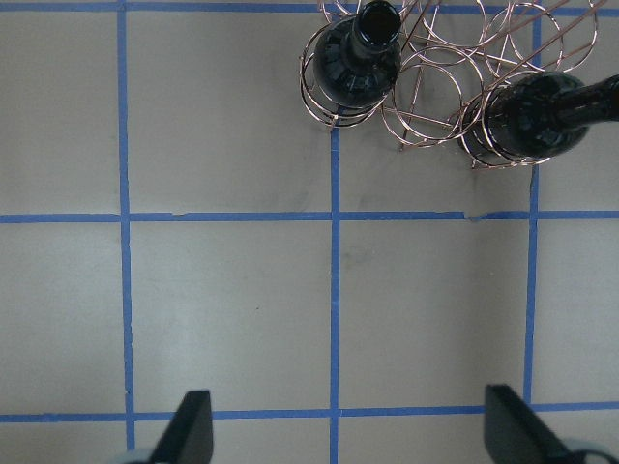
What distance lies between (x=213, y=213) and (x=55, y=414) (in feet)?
1.004

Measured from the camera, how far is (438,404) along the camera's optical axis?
1.791ft

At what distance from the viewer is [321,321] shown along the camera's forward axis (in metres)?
0.533

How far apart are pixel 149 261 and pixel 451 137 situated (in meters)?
0.360

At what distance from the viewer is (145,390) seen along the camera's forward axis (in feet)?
1.742

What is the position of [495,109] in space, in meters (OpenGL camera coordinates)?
(0.161, 0.107, -0.399)

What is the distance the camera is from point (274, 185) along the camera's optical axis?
1.709 ft

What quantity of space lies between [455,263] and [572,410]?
240mm

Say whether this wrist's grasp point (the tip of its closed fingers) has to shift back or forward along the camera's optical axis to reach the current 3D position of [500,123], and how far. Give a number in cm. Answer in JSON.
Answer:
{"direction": "forward", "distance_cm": 23.1}

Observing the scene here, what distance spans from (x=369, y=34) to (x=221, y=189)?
0.299 metres

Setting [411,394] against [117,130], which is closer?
[117,130]

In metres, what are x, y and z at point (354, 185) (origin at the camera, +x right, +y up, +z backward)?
(0.046, 0.051, -0.524)

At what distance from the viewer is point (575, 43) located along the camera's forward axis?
52.4cm

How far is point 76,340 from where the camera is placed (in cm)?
52.4

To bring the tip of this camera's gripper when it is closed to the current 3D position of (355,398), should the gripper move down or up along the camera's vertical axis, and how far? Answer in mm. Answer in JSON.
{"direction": "down", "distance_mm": 146}

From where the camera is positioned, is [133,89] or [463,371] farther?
[463,371]

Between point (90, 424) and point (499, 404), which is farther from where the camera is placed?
point (90, 424)

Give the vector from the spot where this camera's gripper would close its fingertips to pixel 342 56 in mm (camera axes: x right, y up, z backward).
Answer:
(10, 189, -175)

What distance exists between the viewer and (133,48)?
50.5cm

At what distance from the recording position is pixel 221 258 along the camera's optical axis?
52.4 cm

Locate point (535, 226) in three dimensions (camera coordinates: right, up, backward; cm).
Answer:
(26.4, 0.3, -53.6)

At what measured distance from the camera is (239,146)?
1.694 ft

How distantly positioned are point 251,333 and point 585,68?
0.505 m

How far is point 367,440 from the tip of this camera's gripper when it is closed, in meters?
0.437

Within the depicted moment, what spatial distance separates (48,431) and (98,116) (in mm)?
378
